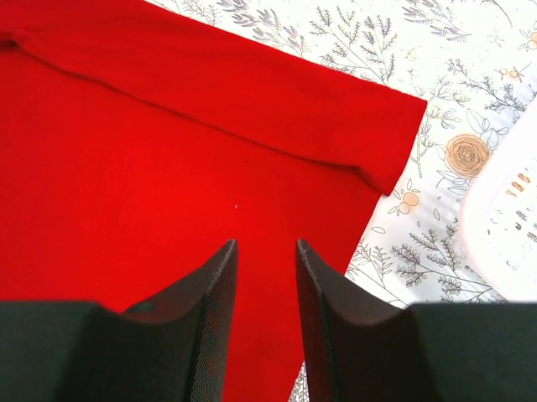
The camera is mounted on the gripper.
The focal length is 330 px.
If the red cloth near (163, 136) were dragged vertically to the bottom of the photo, would the bottom-left quarter contain it?
yes
Which side edge of the frame is the red cloth near (163, 136) farthest from: left or right?
right
